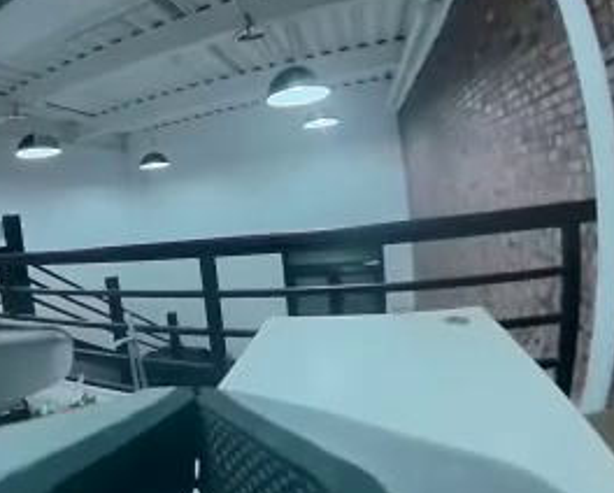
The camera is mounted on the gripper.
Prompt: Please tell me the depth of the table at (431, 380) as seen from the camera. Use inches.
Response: 26.0 in

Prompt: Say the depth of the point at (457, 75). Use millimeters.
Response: 2774 mm

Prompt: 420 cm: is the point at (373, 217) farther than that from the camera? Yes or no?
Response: yes

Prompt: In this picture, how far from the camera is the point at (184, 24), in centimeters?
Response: 281.2 cm

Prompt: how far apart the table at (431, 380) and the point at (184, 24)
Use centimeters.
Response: 344.7 cm

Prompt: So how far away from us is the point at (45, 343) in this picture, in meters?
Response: 0.133 m

